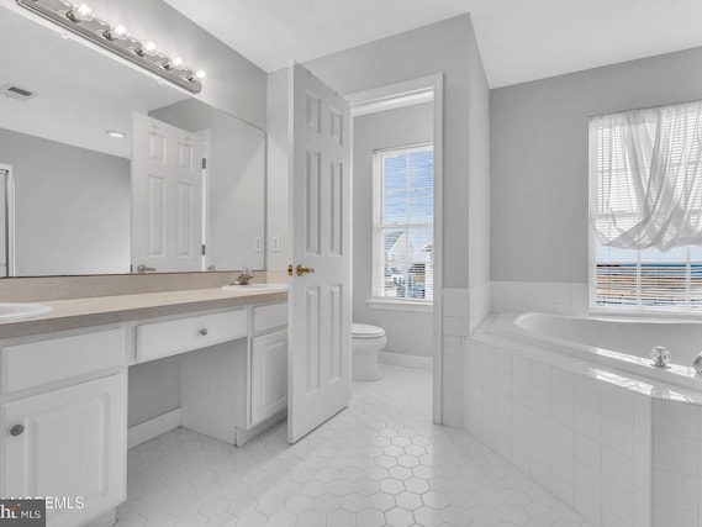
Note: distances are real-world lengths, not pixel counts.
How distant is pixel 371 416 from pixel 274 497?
36.4 inches

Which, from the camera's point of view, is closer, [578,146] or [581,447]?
[581,447]

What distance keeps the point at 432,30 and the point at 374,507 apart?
2569 mm

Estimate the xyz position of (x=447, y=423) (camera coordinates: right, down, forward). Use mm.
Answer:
(574, 957, 2267)

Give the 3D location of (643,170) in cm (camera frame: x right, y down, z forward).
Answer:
(205, -65, 265)

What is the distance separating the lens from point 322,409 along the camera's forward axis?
7.39 ft

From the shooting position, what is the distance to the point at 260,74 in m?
2.85

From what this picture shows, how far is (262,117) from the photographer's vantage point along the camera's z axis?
2.85m

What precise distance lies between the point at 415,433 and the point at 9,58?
258 cm

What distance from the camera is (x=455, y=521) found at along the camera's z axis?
4.76 feet

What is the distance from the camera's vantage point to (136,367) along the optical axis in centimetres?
203

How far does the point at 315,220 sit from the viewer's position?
7.10 feet

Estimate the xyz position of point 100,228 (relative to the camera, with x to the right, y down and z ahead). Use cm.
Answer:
(-118, -16, 181)

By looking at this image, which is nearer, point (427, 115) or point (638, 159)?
point (638, 159)

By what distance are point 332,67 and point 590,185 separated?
2103 mm

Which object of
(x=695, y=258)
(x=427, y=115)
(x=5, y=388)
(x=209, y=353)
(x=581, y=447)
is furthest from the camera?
(x=427, y=115)

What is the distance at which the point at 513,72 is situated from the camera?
2.92 meters

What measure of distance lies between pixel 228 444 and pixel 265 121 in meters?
2.21

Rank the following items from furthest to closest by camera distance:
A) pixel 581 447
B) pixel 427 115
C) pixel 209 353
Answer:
pixel 427 115, pixel 209 353, pixel 581 447

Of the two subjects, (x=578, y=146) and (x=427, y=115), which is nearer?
(x=578, y=146)

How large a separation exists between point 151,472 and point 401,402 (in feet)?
5.02

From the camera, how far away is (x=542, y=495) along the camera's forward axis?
1.61 meters

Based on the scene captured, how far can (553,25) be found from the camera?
2.36 meters
